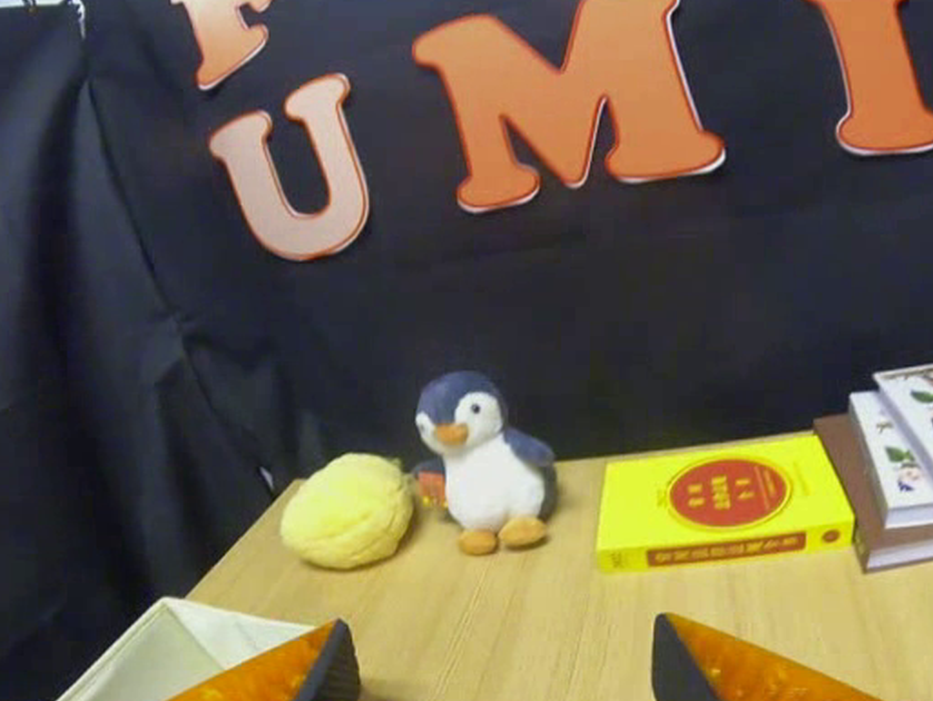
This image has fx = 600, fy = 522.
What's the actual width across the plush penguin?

11.6 cm.

